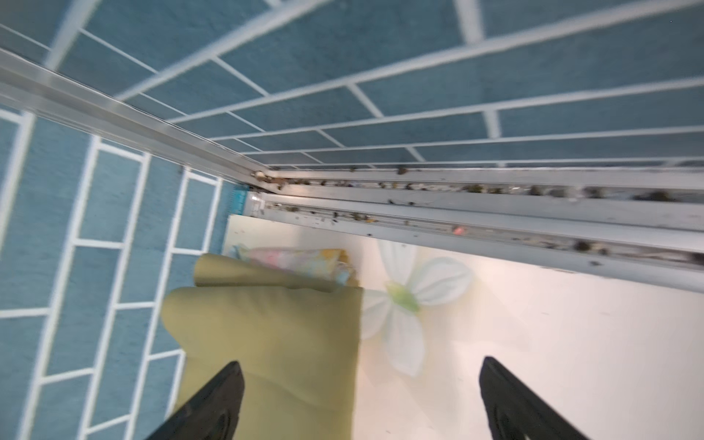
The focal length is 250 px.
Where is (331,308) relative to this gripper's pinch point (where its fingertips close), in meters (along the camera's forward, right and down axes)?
(0.066, -0.016, -0.003)

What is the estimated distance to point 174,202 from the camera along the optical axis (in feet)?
1.007

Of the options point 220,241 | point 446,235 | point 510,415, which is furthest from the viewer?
point 220,241

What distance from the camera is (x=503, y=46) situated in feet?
0.323

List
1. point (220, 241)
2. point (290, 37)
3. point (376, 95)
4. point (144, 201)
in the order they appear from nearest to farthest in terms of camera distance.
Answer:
point (290, 37) → point (376, 95) → point (144, 201) → point (220, 241)

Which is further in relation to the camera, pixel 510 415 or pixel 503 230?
pixel 503 230

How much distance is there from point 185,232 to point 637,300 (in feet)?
1.358

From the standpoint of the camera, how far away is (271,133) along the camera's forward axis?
23.7cm

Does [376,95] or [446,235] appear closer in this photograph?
[376,95]

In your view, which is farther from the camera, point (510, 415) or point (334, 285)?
point (334, 285)

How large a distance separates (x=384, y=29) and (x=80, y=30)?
0.578 ft

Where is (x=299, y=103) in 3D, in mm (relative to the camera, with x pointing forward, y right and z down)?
(173, -41, -83)

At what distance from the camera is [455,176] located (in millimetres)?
230

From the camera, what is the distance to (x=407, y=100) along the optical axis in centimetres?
14.5

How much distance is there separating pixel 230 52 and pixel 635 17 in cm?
16.8

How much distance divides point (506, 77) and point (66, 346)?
1.379ft

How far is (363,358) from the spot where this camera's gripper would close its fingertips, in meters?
0.112

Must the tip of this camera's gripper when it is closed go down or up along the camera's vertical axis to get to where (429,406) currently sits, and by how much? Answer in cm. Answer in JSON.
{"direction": "down", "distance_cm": 6.0}

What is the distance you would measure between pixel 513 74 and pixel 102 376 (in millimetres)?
442

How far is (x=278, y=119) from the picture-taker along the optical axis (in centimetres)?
20.5

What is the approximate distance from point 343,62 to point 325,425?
190mm

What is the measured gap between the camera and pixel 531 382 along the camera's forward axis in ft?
0.459

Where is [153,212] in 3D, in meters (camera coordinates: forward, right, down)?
(0.291, -0.240, -0.019)

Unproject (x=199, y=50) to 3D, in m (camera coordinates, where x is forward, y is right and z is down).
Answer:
(0.137, -0.088, -0.093)

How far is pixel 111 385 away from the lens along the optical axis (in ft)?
0.913

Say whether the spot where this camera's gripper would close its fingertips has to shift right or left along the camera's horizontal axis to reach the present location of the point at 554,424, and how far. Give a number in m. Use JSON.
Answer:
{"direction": "right", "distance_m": 0.056}

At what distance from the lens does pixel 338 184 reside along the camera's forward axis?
11.93 inches
